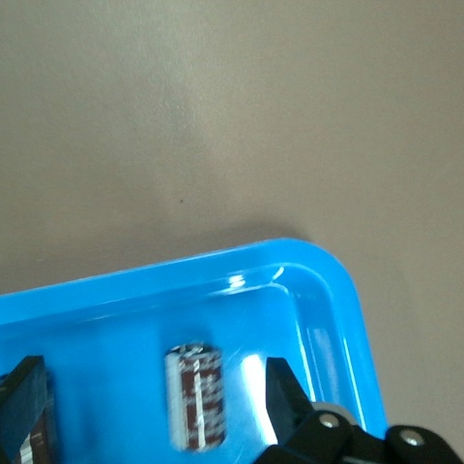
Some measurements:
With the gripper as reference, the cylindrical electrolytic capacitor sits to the right.
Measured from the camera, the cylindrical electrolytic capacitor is 18 cm away.
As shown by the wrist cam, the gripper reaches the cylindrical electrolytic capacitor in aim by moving down.
